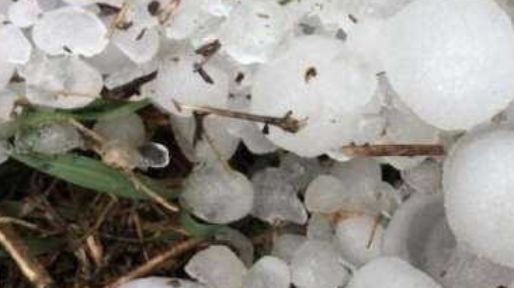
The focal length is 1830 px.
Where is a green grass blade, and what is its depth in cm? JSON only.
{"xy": [93, 176], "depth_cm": 42.2}
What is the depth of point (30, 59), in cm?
41.4
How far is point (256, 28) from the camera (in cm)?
40.6
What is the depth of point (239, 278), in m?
0.42
